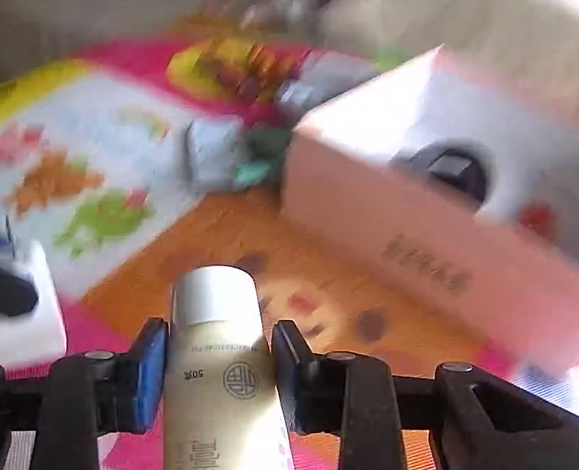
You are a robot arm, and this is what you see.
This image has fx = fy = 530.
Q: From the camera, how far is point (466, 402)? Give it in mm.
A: 80 mm
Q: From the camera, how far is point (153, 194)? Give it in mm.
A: 339 mm
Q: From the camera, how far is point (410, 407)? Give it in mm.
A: 93 mm
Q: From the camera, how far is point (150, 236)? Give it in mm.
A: 310 mm
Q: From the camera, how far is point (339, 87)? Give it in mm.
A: 423 mm
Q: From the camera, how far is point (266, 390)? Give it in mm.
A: 118 mm
